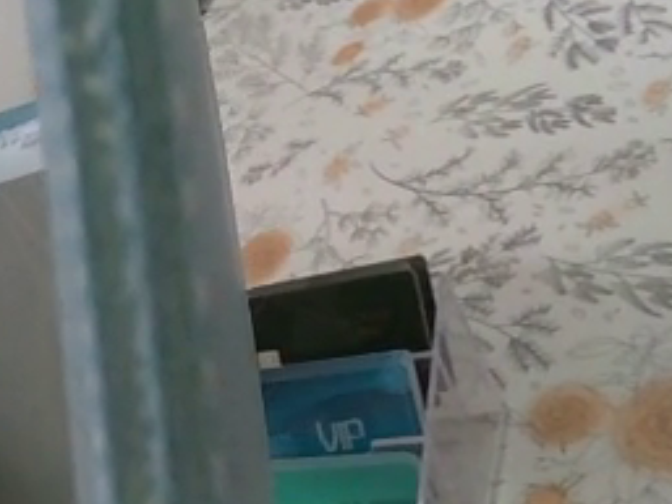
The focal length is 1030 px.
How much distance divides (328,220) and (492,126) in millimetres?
99

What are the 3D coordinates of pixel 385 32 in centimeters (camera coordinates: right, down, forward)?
(2.9, -13.5, 65.6)

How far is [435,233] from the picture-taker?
51.2cm

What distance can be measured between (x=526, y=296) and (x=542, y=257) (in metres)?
0.022

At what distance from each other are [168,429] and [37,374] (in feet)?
0.183

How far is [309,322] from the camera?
41.9cm

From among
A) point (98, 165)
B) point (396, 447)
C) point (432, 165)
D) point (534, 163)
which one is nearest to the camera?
point (98, 165)

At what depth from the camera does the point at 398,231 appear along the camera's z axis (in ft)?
1.731

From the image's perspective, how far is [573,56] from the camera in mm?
544

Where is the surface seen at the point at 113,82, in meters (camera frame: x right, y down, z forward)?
(-0.011, -0.008, 0.051)

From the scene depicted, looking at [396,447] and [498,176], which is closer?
[396,447]

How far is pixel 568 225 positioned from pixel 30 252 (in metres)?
0.387

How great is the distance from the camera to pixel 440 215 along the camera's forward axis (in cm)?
51.8

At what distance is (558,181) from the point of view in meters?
0.491

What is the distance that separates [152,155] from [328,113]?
1.919ft

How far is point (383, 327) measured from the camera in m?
0.401

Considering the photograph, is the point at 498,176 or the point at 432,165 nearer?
the point at 498,176

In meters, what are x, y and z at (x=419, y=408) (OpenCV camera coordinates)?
(0.030, 0.058, 0.380)

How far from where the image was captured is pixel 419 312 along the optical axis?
39.3 centimetres

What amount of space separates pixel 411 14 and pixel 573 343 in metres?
0.296

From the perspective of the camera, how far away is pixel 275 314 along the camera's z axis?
0.427 m

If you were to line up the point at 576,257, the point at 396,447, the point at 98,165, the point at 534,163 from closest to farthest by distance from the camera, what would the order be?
1. the point at 98,165
2. the point at 396,447
3. the point at 576,257
4. the point at 534,163

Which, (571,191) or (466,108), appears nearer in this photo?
(571,191)
